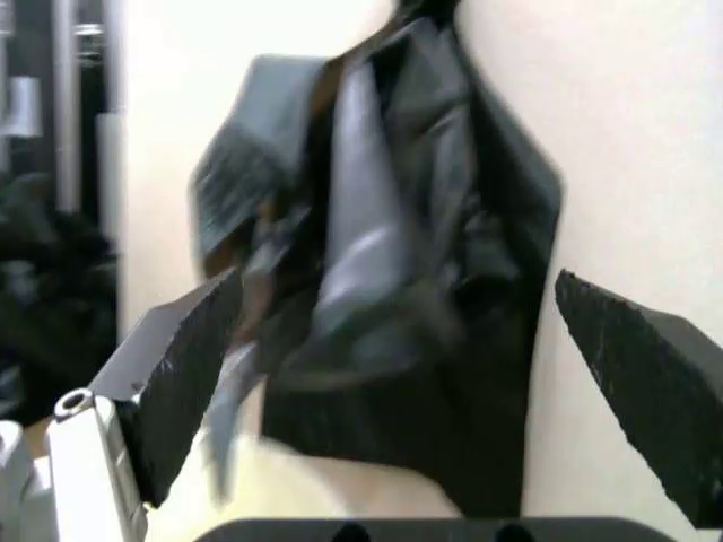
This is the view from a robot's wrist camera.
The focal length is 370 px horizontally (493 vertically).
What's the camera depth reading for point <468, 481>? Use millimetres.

358

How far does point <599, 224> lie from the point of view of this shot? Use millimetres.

310

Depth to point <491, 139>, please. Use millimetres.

325

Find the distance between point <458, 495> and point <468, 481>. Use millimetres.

16

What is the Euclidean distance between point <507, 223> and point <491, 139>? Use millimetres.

57

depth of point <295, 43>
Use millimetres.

482

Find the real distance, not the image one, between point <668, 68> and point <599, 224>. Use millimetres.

98

